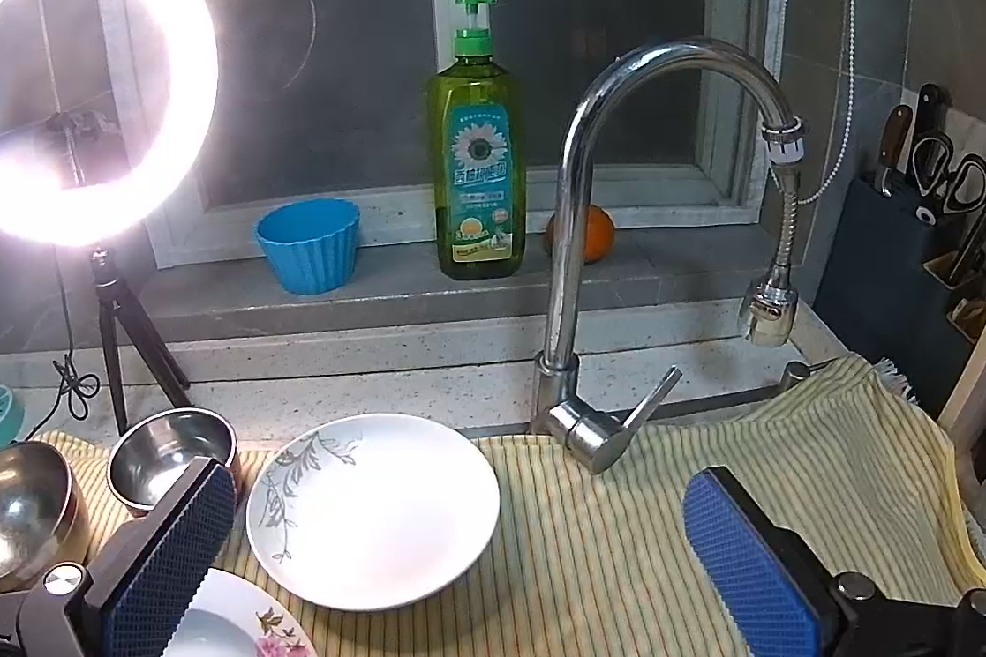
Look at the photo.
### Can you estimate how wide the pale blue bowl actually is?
95 mm.

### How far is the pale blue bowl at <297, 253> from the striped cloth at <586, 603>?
398 mm.

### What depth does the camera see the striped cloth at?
311 mm.

